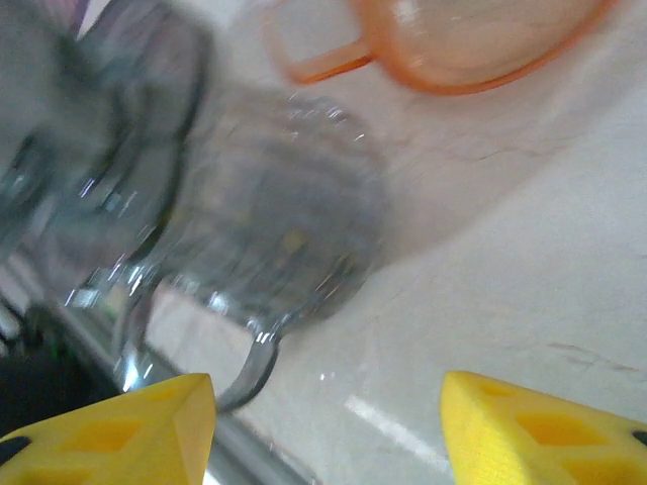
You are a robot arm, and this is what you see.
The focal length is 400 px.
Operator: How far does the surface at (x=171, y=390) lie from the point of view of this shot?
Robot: 8.1 cm
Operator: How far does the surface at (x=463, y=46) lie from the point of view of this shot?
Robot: 16.6 cm
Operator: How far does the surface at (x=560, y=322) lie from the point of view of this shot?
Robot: 12.8 cm
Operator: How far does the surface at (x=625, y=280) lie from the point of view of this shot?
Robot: 12.0 cm
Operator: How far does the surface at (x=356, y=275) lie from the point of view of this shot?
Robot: 17.4 cm
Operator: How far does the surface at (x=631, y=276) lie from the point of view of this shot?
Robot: 12.0 cm
